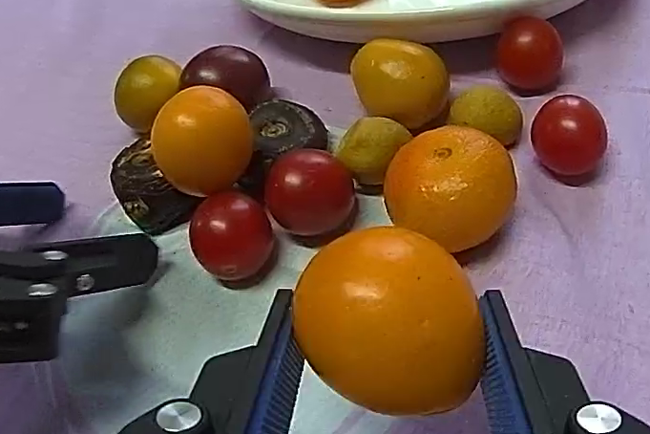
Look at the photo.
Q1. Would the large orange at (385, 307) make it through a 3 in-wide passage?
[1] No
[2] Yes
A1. [2] Yes

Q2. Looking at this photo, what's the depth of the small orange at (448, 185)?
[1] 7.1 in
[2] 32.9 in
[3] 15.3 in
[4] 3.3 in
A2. [1] 7.1 in

